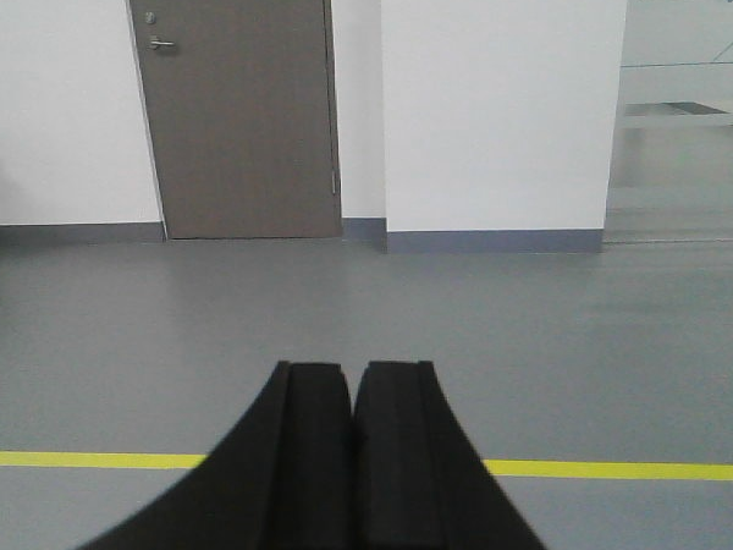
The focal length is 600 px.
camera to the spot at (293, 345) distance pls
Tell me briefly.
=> From the viewpoint of this photo, the spot at (293, 345) is 2.02 metres away.
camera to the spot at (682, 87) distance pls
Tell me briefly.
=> From the viewpoint of this photo, the spot at (682, 87) is 2.54 metres away.
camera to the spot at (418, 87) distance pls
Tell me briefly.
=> From the viewpoint of this photo, the spot at (418, 87) is 2.50 metres away.
